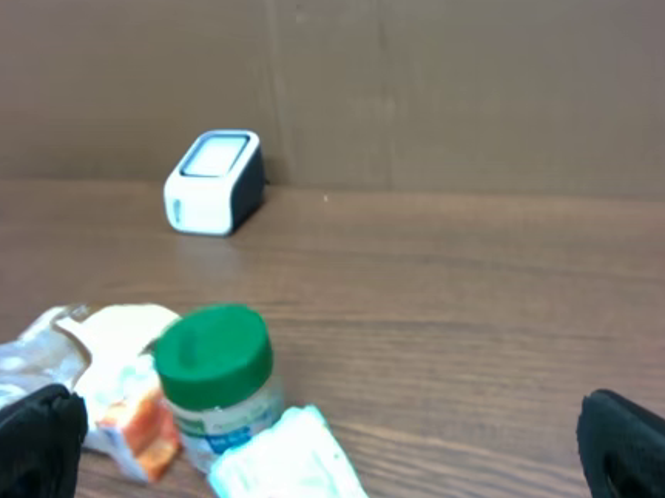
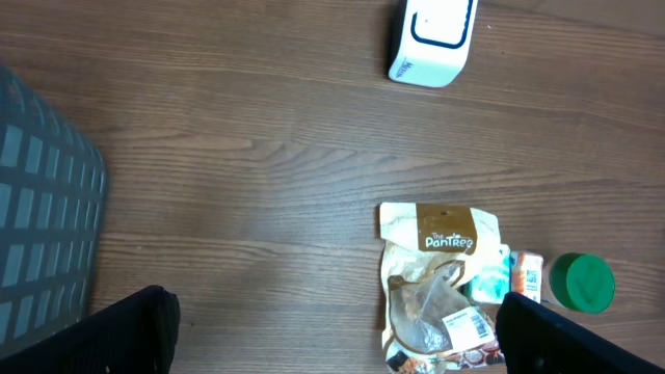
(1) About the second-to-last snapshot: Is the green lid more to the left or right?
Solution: left
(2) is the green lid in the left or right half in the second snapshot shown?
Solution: right
